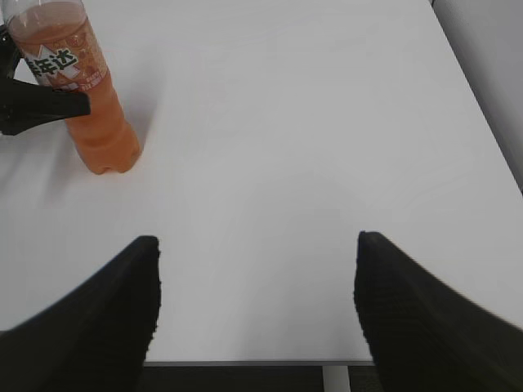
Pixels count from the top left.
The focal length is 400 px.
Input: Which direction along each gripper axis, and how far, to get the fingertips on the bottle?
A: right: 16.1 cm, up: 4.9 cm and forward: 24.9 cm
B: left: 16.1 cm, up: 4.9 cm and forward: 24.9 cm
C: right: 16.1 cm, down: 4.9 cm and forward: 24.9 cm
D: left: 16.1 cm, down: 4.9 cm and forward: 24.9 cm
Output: B
